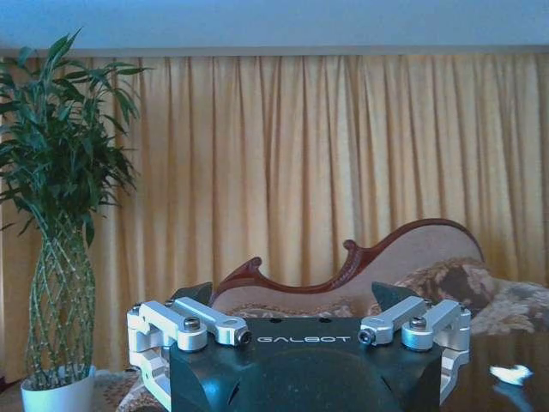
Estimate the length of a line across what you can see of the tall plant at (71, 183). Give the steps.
Real size ≈ 174.8 cm
Edge pixels: (71, 37), (71, 382)
Apparent size = 382 − 37 = 345 px
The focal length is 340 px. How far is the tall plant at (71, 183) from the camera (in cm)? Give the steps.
Depth = focal length × real size ÷ apparent size = 340 × 174.8 ÷ 345 = 172.3 cm
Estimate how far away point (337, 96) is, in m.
2.563
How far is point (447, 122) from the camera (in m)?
2.634
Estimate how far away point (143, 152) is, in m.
2.472
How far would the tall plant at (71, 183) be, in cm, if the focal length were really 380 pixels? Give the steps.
Depth = focal length × real size ÷ apparent size = 380 × 174.8 ÷ 345 = 192.5 cm
